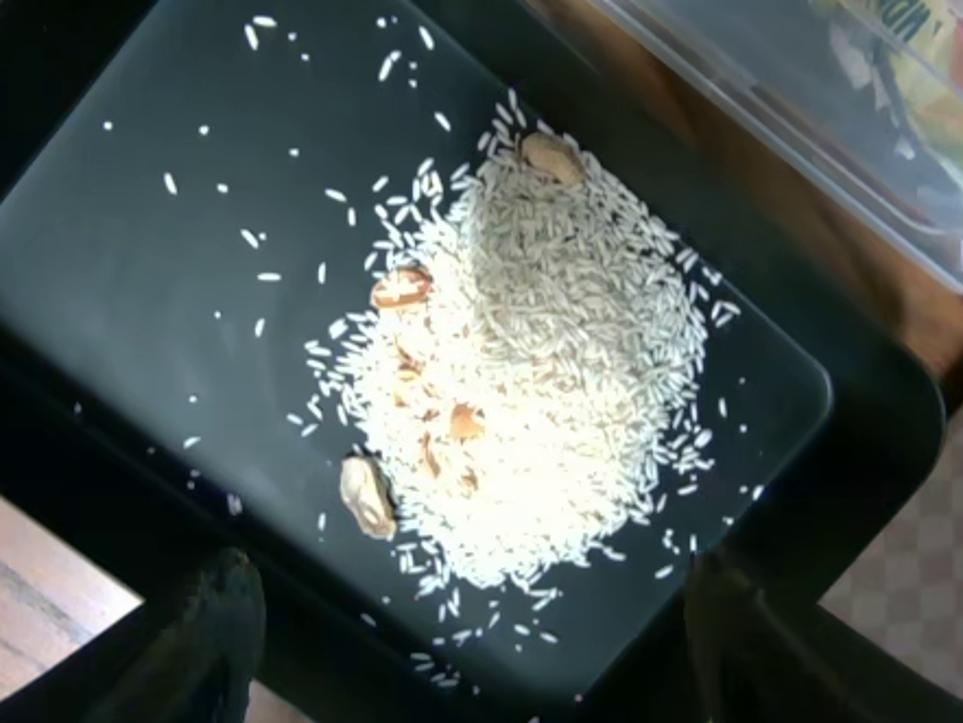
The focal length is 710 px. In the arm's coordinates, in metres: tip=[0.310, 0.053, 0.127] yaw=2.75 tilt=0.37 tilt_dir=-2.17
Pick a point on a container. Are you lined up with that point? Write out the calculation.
Container: at (935, 66)
Spot straight below the gripper: (432, 401)
Offset right in the image ≈ 0.119 m
Offset up in the image ≈ 0.092 m
Image right, in the arm's axes = (cos(yaw), sin(yaw)) = (cos(2.75), sin(2.75)) = (-0.924, 0.382)
Image up, in the arm's axes = (-sin(yaw), cos(yaw)) = (-0.382, -0.924)
Move = offset right * image right + offset up * image up = 0.119 * (-0.924, 0.382) + 0.092 * (-0.382, -0.924) = (-0.145, -0.040) m
New position = tip + move = (0.310, 0.053) + (-0.145, -0.040) = (0.165, 0.013) m
Distance to move = sqrt((-0.145)^2 + (-0.040)^2) = 0.150 m
Lined up (within 0.02 m)? 0.150 >= 0.02, so no
